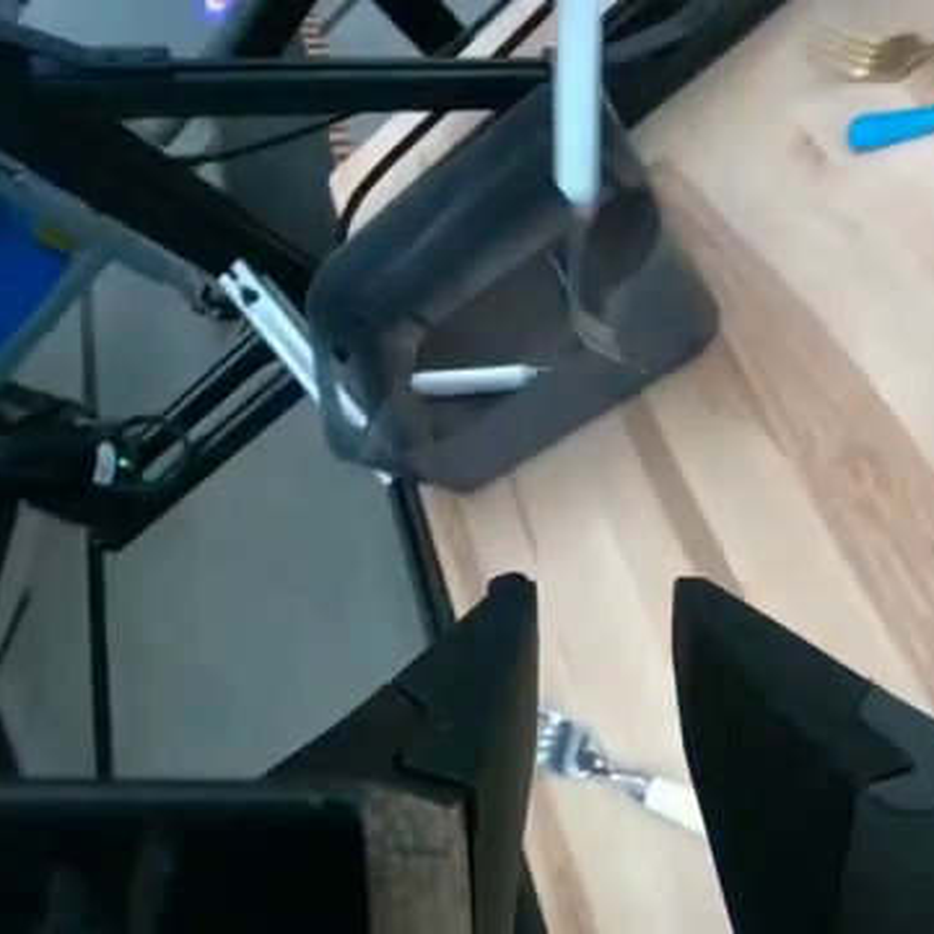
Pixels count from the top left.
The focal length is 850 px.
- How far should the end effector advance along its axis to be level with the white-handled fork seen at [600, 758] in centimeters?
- About 21 cm, forward only.
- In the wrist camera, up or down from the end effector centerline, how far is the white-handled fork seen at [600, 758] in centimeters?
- 19 cm down relative to the gripper axis.
